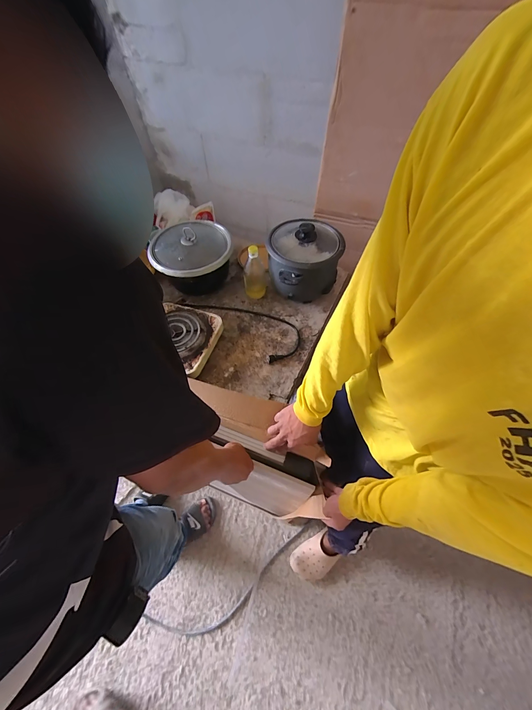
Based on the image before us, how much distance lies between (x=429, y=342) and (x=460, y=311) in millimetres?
56

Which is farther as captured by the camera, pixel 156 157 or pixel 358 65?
pixel 156 157

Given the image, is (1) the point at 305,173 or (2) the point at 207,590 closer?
(2) the point at 207,590

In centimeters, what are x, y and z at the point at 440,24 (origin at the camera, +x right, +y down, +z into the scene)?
(40.9, -77.5, 64.8)

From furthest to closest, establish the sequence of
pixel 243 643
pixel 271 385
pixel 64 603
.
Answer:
pixel 243 643 > pixel 271 385 > pixel 64 603

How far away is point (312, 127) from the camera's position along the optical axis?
1015 millimetres

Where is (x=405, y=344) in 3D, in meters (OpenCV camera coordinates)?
(0.164, -0.012, 0.324)

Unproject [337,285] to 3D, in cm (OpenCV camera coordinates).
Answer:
(24.1, -23.1, 92.5)

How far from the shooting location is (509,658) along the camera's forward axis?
87.1 centimetres

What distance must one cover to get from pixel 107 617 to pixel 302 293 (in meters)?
0.780

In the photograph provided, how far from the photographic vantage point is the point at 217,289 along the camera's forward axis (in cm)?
95.0

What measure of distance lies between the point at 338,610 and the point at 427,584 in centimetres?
33.4

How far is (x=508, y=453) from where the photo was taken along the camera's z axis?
230 millimetres

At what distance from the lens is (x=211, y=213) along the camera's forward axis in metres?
0.933

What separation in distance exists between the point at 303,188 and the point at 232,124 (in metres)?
0.357

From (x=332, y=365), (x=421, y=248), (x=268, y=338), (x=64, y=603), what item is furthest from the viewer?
(x=268, y=338)

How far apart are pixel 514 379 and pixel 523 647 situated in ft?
4.311

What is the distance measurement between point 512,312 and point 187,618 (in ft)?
4.229

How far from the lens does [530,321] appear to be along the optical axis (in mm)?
177

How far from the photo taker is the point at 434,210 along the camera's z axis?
21.6 centimetres

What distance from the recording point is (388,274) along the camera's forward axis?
301 millimetres

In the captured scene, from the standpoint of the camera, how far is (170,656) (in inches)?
35.93

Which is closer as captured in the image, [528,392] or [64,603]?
[528,392]
